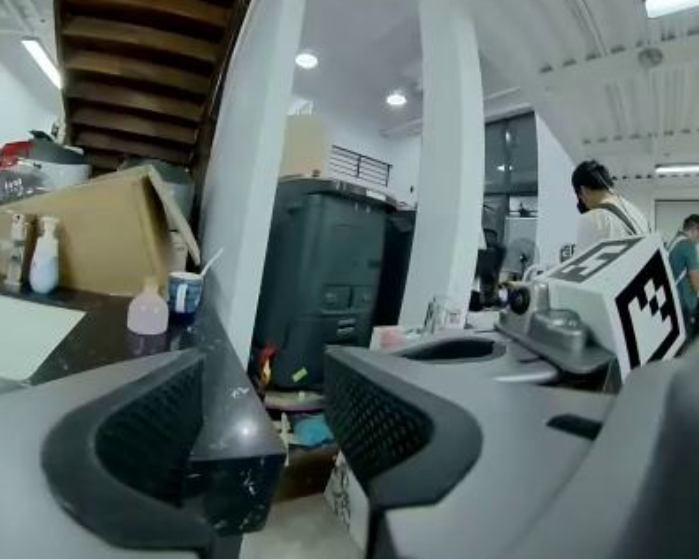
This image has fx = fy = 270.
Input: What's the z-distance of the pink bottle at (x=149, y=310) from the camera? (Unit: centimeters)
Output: About 39.4 centimeters.
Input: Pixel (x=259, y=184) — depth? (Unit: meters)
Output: Pixel (x=259, y=184) sits about 0.852 meters away.
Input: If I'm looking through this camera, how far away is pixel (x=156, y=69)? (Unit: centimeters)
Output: It's roughly 122.3 centimeters from the lens.
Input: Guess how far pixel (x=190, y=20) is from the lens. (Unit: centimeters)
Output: The camera is 98.9 centimeters from pixel (x=190, y=20).
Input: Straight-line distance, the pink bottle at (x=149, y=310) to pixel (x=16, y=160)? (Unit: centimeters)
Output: The distance is about 75.3 centimeters.
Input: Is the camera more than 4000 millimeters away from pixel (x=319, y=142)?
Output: No
